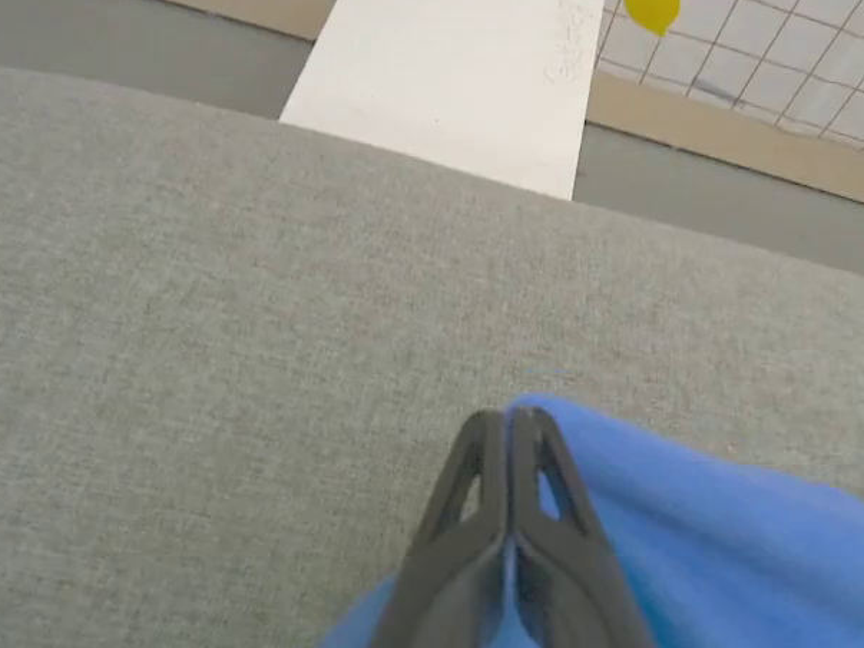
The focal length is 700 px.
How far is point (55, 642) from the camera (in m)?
0.14
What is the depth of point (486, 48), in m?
0.59
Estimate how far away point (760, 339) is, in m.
0.22
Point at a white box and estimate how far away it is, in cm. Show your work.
Pixel: (449, 62)
Edges: (324, 23), (587, 95)
Size in the image = sqrt((587 - 324)^2 + (95 - 23)^2) = 273 px
Physical size ≈ 22.2 cm
Distance = focal length * physical size / size in the image = 700 * 22.2 / 273 = 56.9 cm
